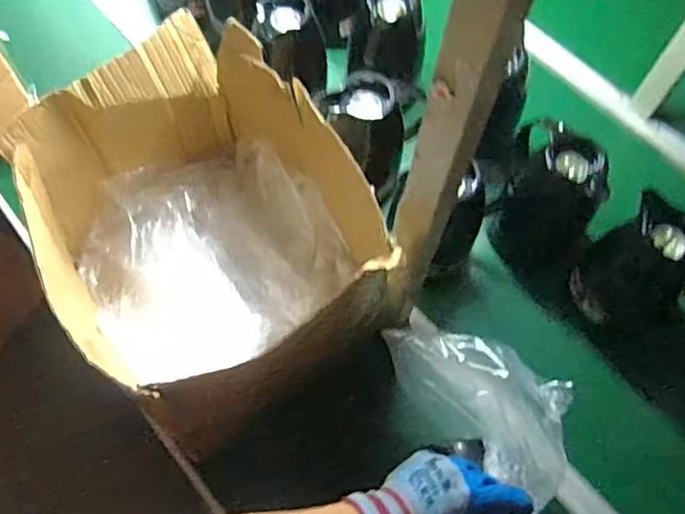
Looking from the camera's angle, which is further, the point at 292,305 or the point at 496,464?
the point at 292,305

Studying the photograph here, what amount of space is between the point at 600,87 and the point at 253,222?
2.090ft

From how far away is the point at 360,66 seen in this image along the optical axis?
0.942 meters

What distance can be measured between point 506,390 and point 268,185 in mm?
407

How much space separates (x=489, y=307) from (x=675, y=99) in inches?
22.73

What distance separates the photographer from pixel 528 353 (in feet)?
2.933

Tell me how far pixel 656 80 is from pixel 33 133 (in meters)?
0.893

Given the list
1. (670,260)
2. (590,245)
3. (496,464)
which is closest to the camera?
(496,464)

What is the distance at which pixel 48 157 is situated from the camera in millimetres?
709

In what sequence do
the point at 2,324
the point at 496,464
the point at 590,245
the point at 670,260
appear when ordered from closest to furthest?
the point at 496,464
the point at 670,260
the point at 590,245
the point at 2,324

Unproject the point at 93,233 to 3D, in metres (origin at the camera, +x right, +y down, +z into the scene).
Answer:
(-0.344, -0.033, 0.829)

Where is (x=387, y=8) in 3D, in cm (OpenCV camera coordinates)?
(6.5, -35.7, 86.6)

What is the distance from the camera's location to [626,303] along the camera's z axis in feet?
2.640

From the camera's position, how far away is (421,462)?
564mm

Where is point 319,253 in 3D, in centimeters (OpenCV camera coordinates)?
(-3.0, -0.5, 80.4)

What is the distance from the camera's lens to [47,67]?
3.531 ft

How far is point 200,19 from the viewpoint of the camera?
1.005m

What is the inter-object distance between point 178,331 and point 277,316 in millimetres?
137

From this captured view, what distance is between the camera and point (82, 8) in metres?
1.092

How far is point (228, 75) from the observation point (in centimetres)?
75.2

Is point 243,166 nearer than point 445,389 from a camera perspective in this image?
No

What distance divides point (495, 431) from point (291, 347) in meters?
0.242

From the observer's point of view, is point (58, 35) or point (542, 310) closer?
point (542, 310)
